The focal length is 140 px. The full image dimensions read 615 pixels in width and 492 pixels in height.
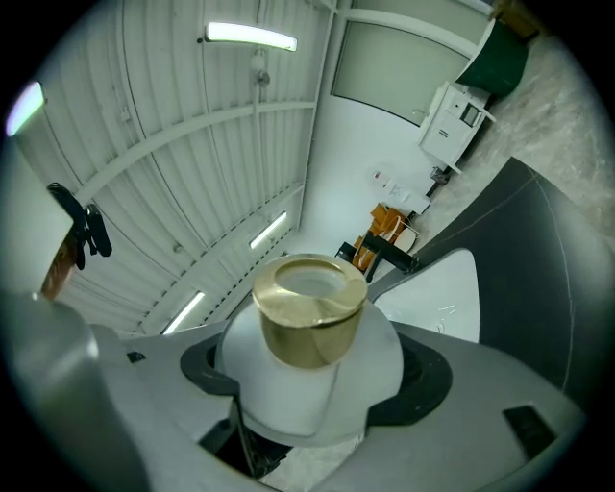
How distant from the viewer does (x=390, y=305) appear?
0.47m

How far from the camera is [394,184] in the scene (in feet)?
7.84

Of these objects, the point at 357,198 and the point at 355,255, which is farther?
the point at 355,255

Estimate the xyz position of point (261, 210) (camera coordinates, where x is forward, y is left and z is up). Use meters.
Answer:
(3.047, 1.044, 0.804)

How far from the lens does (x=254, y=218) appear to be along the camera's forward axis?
291.0 centimetres

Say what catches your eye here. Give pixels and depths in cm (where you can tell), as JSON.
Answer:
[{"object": "black counter", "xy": [538, 280]}, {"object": "gold cap", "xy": [310, 357]}, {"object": "black tap", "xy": [380, 255], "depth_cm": 42.3}, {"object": "white basin", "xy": [437, 294], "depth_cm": 26.6}]

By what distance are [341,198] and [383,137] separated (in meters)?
1.76

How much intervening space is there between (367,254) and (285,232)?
2.90 m

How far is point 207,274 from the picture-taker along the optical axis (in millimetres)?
2671

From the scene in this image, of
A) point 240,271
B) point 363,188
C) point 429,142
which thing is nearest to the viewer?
point 429,142

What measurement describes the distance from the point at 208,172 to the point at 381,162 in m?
3.04

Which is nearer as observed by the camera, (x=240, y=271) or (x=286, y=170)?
(x=286, y=170)

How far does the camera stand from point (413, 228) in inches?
97.79

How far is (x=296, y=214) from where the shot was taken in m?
4.84

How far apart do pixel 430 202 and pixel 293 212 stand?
3.84 meters

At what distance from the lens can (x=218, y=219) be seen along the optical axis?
7.334 ft

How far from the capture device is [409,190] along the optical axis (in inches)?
89.92

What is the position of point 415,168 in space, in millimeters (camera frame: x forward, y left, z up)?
(2173, -1991, 1484)
